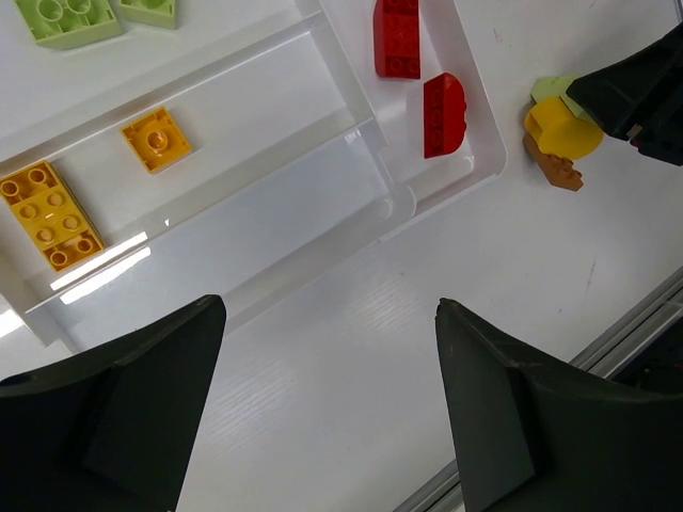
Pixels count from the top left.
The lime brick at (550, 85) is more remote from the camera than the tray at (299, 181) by 2.0 inches.
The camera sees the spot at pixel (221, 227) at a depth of 12.2 inches.
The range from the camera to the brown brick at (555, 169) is 14.7 inches.
